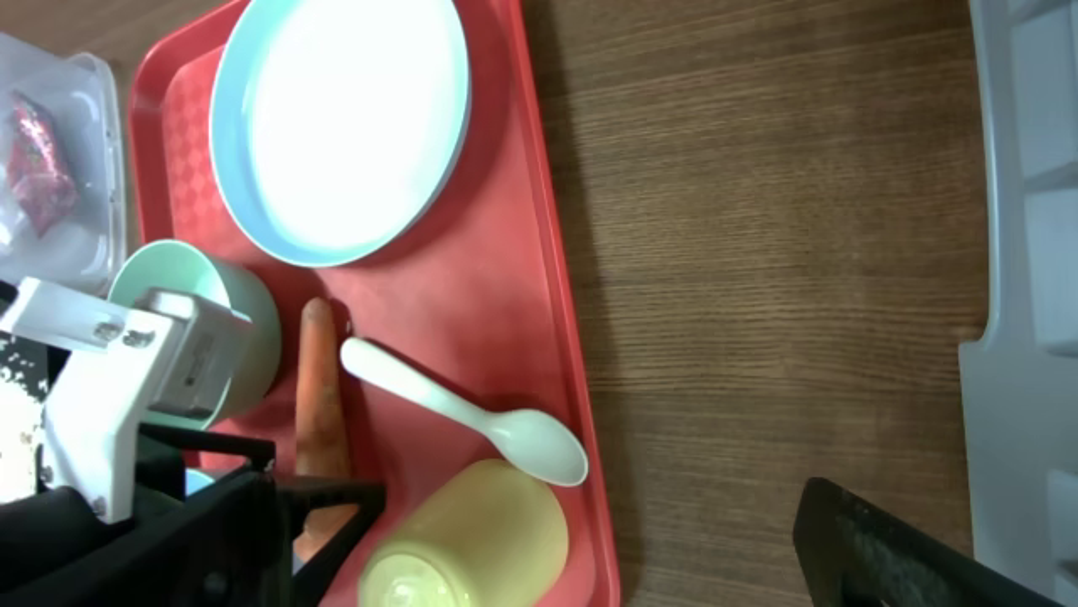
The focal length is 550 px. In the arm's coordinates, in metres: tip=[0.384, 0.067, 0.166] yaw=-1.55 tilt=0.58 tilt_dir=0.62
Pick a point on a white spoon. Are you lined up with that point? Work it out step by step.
White spoon: at (533, 439)
Spot straight below the gripper: (661, 390)
Gap right in the image: about -0.060 m
Gap up in the image: about -0.025 m
Image right, in the arm's axes = (cos(yaw), sin(yaw)) = (cos(-1.55), sin(-1.55)) = (0.021, -1.000)
Image up, in the arm's axes = (-sin(yaw), cos(yaw)) = (1.000, 0.021)
Move = gap right * image right + gap up * image up = -0.060 * (0.021, -1.000) + (-0.025) * (1.000, 0.021) = (-0.026, 0.059) m
New position = tip + move = (0.384, 0.067) + (-0.026, 0.059) = (0.358, 0.126) m
Distance to move = sqrt((-0.026)^2 + 0.059^2) = 0.064 m
Lined up (within 0.02 m)? 0.064 >= 0.02, so no
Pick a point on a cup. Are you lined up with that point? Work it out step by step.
Cup: at (170, 267)
Spot straight below the gripper: (661, 390)
Gap right in the image: about -0.294 m
Gap up in the image: about 0.064 m
Image right, in the arm's axes = (cos(yaw), sin(yaw)) = (cos(-1.55), sin(-1.55)) = (0.021, -1.000)
Image up, in the arm's axes = (-sin(yaw), cos(yaw)) = (1.000, 0.021)
Move = gap right * image right + gap up * image up = -0.294 * (0.021, -1.000) + 0.064 * (1.000, 0.021) = (0.058, 0.295) m
New position = tip + move = (0.384, 0.067) + (0.058, 0.295) = (0.442, 0.362) m
Distance to move = sqrt(0.058^2 + 0.295^2) = 0.301 m
Lined up (within 0.02 m)? 0.301 >= 0.02, so no
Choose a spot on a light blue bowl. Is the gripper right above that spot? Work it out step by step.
Light blue bowl: at (245, 42)
Spot straight below the gripper: (661, 390)
Gap right in the image: about -0.250 m
Gap up in the image: about 0.204 m
Image right, in the arm's axes = (cos(yaw), sin(yaw)) = (cos(-1.55), sin(-1.55)) = (0.021, -1.000)
Image up, in the arm's axes = (-sin(yaw), cos(yaw)) = (1.000, 0.021)
Move = gap right * image right + gap up * image up = -0.250 * (0.021, -1.000) + 0.204 * (1.000, 0.021) = (0.199, 0.254) m
New position = tip + move = (0.384, 0.067) + (0.199, 0.254) = (0.583, 0.321) m
Distance to move = sqrt(0.199^2 + 0.254^2) = 0.323 m
Lined up (within 0.02 m)? 0.323 >= 0.02, so no
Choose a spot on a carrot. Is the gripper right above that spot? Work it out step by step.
Carrot: at (324, 456)
Spot straight below the gripper: (661, 390)
Gap right in the image: about -0.177 m
Gap up in the image: about -0.041 m
Image right, in the arm's axes = (cos(yaw), sin(yaw)) = (cos(-1.55), sin(-1.55)) = (0.021, -1.000)
Image up, in the arm's axes = (-sin(yaw), cos(yaw)) = (1.000, 0.021)
Move = gap right * image right + gap up * image up = -0.177 * (0.021, -1.000) + (-0.041) * (1.000, 0.021) = (-0.045, 0.176) m
New position = tip + move = (0.384, 0.067) + (-0.045, 0.176) = (0.339, 0.243) m
Distance to move = sqrt((-0.045)^2 + 0.176^2) = 0.182 m
Lined up (within 0.02 m)? 0.182 >= 0.02, so no
